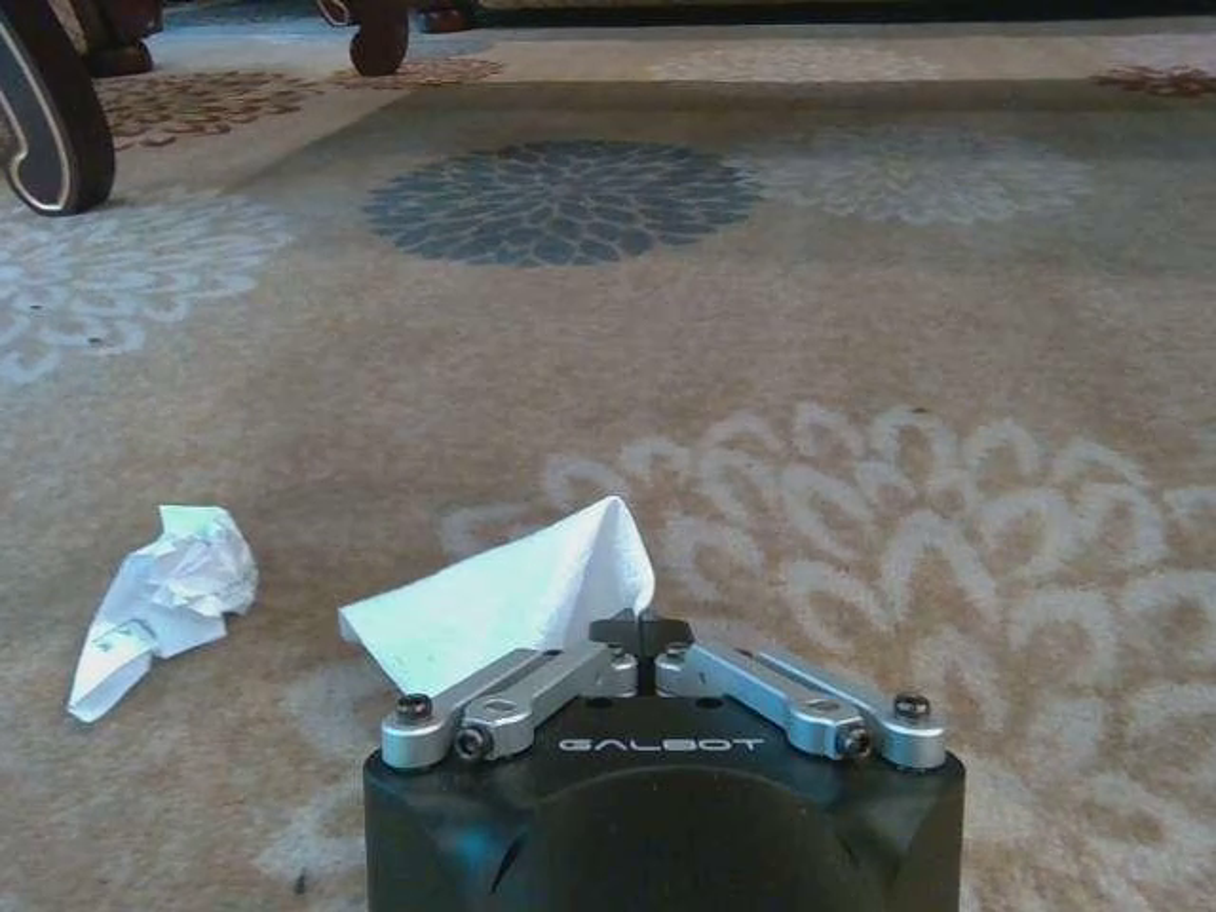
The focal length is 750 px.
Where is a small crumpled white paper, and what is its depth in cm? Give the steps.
Position in the image: (160, 595)
Edge pixels: (110, 585), (197, 647)
Size in the image = √((197 - 110)² + (647 - 585)²) = 107 px
Physical size ≈ 4.0 cm
Depth = focal length × physical size / size in the image = 750 × 4.0 / 107 = 28.0 cm
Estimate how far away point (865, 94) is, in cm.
98.3
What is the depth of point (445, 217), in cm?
65.8
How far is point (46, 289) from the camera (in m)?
0.566
